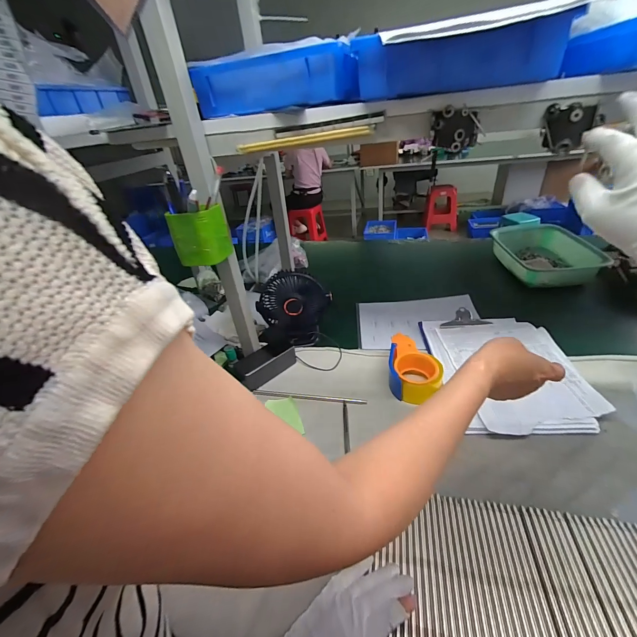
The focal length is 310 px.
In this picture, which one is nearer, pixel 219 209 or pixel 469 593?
pixel 469 593

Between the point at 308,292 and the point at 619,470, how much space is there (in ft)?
1.939

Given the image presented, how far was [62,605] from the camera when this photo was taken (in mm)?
172

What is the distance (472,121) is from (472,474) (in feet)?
1.591

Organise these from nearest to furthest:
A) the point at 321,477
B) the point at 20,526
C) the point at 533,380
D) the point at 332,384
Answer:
the point at 20,526 < the point at 321,477 < the point at 533,380 < the point at 332,384

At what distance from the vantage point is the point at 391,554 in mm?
384

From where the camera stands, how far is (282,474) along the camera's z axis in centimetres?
14.7

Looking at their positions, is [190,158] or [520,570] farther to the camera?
[190,158]

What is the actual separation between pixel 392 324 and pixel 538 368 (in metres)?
0.482

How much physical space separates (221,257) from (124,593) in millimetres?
418

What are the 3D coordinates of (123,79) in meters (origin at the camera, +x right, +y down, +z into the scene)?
(-0.466, -0.573, 0.748)

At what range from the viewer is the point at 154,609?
30.3cm

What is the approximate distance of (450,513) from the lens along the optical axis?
0.418 metres

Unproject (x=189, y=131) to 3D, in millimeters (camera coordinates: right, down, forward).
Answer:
(-190, -274, 460)

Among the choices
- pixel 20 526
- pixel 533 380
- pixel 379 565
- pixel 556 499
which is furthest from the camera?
pixel 556 499

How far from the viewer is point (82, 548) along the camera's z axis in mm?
90

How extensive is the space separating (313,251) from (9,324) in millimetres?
1308

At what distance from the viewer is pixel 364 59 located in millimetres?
382

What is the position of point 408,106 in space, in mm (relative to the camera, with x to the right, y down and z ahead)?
(116, -274, 404)

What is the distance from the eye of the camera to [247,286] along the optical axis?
1.071 metres

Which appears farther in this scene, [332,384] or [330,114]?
[332,384]

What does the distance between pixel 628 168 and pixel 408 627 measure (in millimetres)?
470

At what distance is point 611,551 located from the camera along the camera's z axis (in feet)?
1.204
